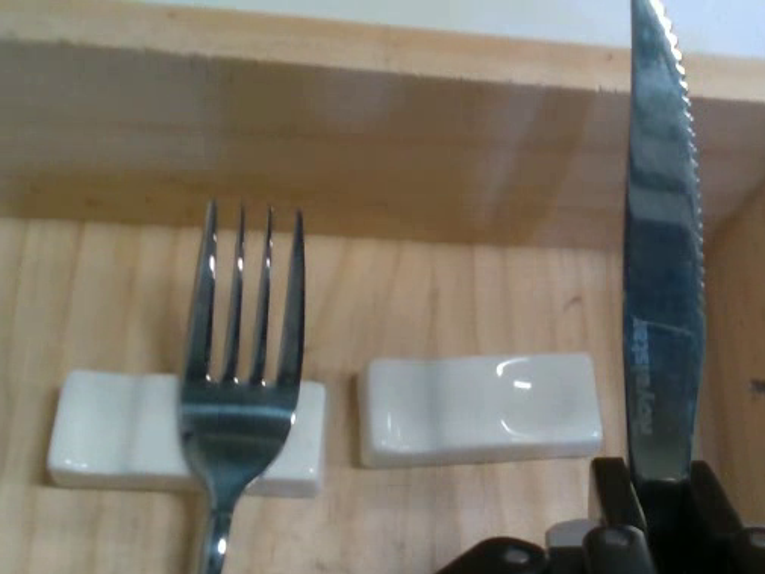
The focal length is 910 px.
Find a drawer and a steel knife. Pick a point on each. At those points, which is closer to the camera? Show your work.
Drawer: at (456, 91), depth ≈ 24.7 cm
Steel knife: at (662, 258), depth ≈ 17.0 cm
Compare the depths: 17.0 < 24.7
Closer to the camera: steel knife
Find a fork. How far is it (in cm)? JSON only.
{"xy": [235, 439], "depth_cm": 25.8}
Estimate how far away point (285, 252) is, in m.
0.295
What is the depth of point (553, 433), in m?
0.285
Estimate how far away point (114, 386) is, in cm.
26.3
